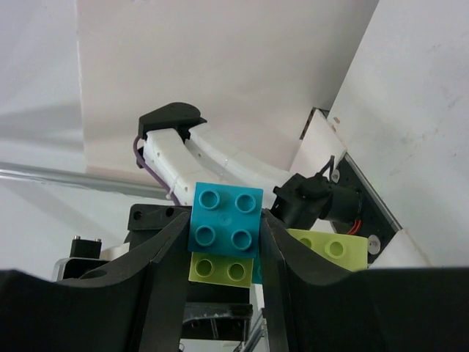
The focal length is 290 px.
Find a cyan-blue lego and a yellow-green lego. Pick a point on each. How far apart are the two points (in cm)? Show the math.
Cyan-blue lego: pixel (225, 218), depth ≈ 13.6 cm
Yellow-green lego: pixel (344, 249), depth ≈ 15.1 cm
Difference in the image plane ≈ 6.5 cm
Depth difference = 15.1 − 13.6 = 1.5 cm
Distance = √(difference in the image plane² + depth difference²) = √(6.5² + 1.5²) = 6.7 cm
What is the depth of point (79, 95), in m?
0.683
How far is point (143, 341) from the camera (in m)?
0.070
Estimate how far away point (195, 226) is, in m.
0.133
